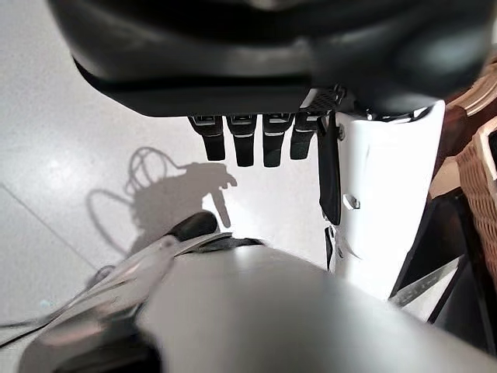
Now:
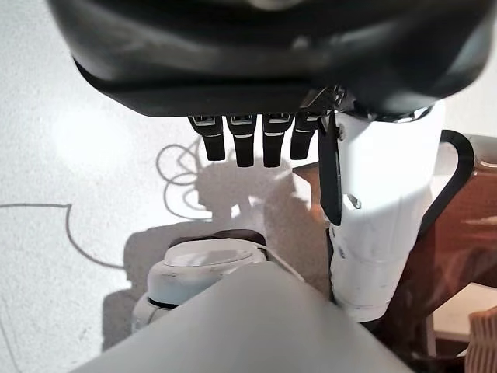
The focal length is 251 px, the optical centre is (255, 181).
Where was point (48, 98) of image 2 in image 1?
[106, 136]
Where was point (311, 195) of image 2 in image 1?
hidden
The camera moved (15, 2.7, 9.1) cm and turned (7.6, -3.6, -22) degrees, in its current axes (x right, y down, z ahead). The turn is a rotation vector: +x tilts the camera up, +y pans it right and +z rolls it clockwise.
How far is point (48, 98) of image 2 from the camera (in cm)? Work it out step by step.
Same point in image 1: (106, 136)
Lens distortion: small
With the camera's turn undone = (106, 136) rotated by (-7.6, 3.6, 22) degrees = (150, 124)
Shift in x = 150 − 48 = 102 px
Pixels from centre = 150 − 255 = -105 px
Depth = (focal length × move right − pixels from centre × move ahead) ÷ shift = (251 × 15 − (-105) × 9.1) ÷ 102 = (3765 − (-955.5)) ÷ 102 = 4720.5 ÷ 102 = 46.3 cm
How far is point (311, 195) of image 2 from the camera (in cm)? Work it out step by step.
Same point in image 1: hidden, so can't triangulate
Depth ≈ 52.5 cm
